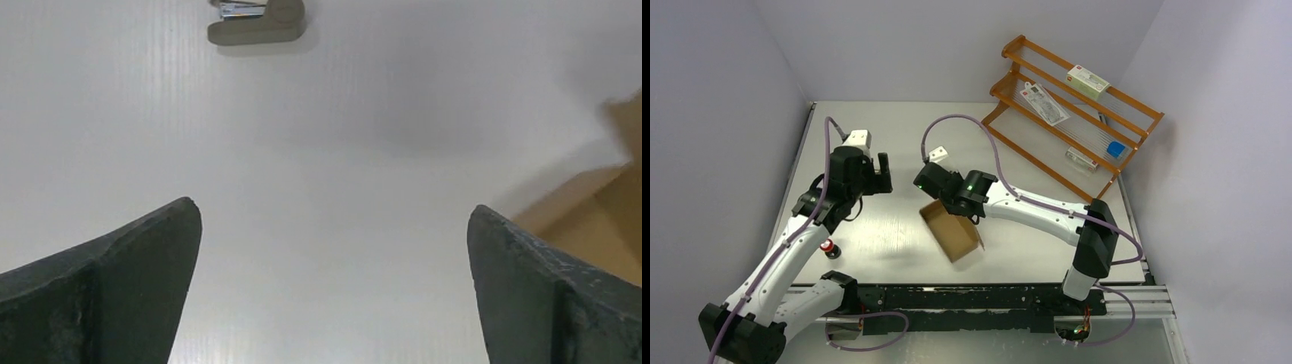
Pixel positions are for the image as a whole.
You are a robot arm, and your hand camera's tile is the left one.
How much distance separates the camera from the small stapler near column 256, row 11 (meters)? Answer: 0.323 meters
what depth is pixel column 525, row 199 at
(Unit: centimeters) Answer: 34.3 centimeters
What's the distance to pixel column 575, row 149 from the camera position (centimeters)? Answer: 34.5 centimeters
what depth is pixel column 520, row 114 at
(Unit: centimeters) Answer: 34.5 centimeters
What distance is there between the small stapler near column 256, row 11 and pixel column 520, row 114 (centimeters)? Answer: 19.8 centimeters
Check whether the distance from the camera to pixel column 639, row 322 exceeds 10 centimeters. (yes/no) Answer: no
